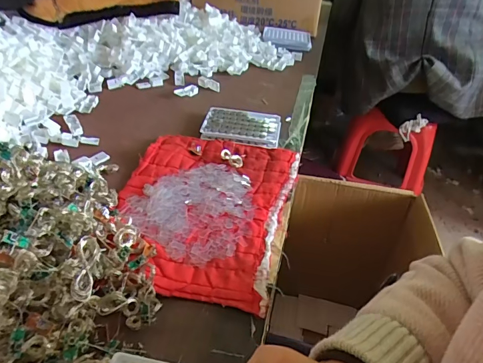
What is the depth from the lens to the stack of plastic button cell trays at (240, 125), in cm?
65.2
